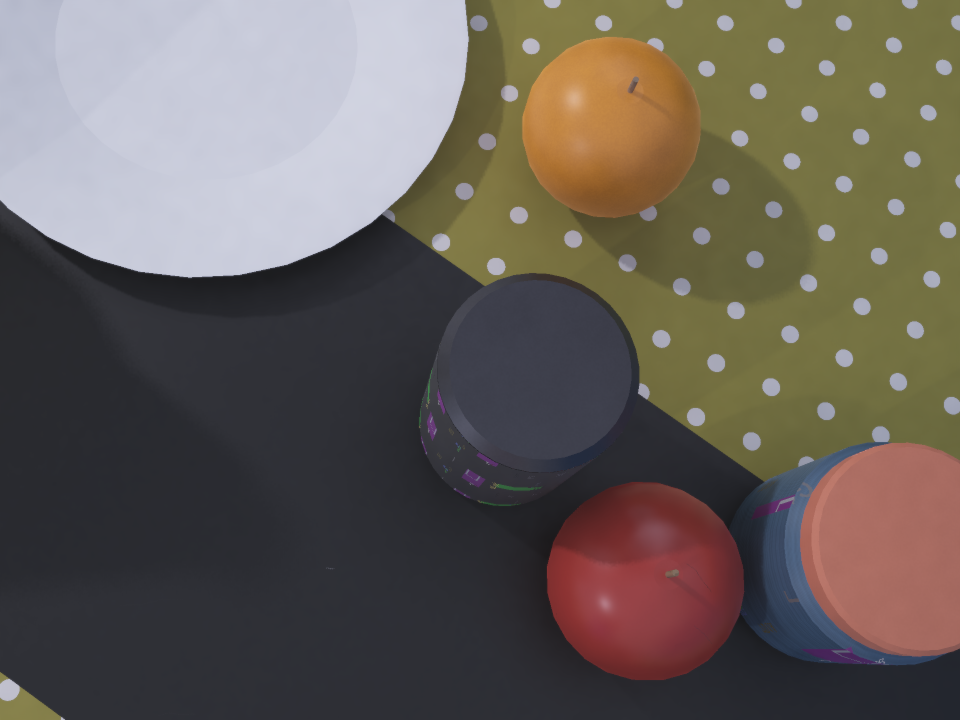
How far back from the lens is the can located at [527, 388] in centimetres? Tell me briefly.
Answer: It's roughly 41.3 cm from the lens.
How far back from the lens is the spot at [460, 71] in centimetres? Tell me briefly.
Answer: It's roughly 53.9 cm from the lens.
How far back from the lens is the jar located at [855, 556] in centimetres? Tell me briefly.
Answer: It's roughly 42.4 cm from the lens.
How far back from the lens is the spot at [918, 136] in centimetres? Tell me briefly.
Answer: It's roughly 58.1 cm from the lens.
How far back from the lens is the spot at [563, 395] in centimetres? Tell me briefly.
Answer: It's roughly 41.4 cm from the lens.
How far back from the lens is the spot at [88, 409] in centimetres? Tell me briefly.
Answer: It's roughly 50.2 cm from the lens.
